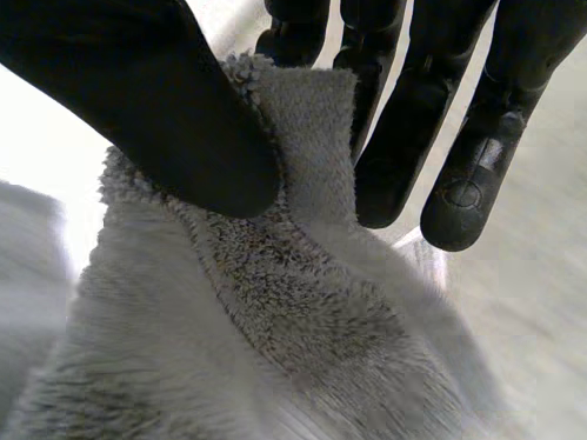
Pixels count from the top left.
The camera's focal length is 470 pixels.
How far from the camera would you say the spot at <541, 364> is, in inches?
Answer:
Close to 20.3 in.
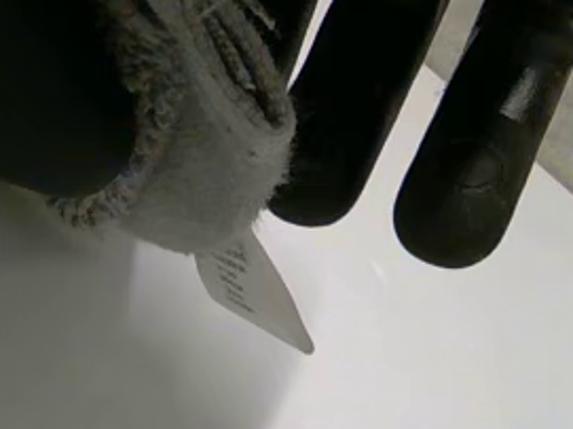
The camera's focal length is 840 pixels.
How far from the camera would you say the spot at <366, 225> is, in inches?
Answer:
Close to 13.5 in.
